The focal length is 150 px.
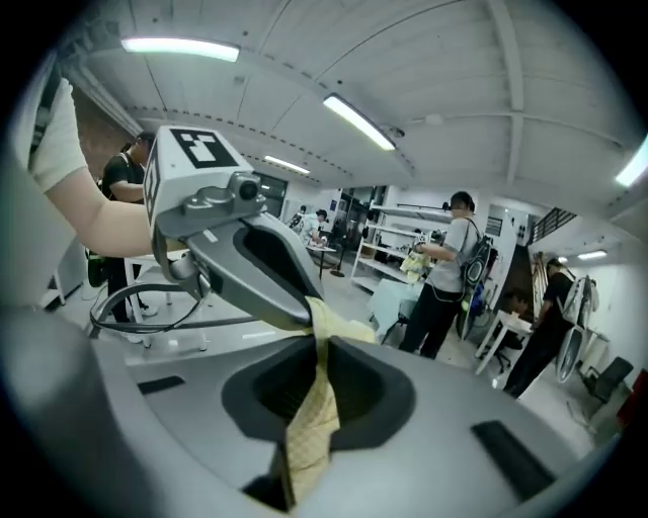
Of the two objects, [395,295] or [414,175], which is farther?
[414,175]

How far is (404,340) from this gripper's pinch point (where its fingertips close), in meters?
1.607

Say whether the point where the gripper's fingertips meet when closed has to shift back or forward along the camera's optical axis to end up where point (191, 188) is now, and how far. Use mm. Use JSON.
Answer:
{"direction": "back", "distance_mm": 23}

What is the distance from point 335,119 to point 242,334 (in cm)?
319.0

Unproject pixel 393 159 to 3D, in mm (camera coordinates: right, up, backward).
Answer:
(1247, 1916, -2408)

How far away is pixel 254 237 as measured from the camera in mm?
143

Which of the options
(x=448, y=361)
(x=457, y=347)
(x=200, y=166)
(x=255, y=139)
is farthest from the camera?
(x=255, y=139)

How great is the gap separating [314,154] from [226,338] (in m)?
4.055

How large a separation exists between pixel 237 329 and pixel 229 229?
1.660m

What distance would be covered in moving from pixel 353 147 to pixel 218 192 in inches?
136.26

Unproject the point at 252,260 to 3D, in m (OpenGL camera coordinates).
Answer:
(-0.053, 0.001, -0.103)

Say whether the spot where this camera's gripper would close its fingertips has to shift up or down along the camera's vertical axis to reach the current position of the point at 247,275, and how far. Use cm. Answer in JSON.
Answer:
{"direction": "up", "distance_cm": 4.4}

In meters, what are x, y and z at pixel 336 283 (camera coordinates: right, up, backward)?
(0.227, -0.509, -3.437)

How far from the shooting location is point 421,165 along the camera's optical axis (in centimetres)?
251.7

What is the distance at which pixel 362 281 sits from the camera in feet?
11.456

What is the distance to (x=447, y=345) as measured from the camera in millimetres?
1733

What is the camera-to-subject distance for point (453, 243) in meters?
0.989

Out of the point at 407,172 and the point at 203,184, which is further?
the point at 407,172

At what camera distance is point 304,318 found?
9.6cm

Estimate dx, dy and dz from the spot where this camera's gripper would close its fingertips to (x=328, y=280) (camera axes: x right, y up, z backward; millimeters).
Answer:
(51, -396, -3415)

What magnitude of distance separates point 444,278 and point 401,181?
3.090m

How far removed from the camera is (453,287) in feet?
3.315

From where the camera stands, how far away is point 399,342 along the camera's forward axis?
1.741 meters

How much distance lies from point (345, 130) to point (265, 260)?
303.1 centimetres

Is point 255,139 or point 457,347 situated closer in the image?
point 457,347

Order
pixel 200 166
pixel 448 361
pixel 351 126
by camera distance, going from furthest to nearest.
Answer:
pixel 351 126
pixel 448 361
pixel 200 166

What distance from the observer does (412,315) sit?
129.0 cm
